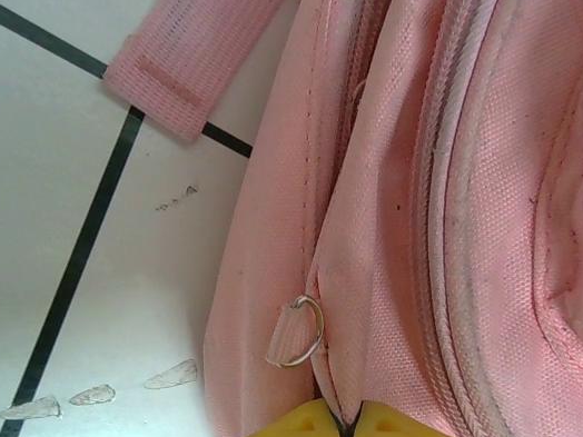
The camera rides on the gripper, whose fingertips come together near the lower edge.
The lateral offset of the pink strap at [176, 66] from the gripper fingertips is 4.3 cm left.
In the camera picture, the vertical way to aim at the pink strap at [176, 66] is up.
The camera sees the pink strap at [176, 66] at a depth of 11.4 cm.
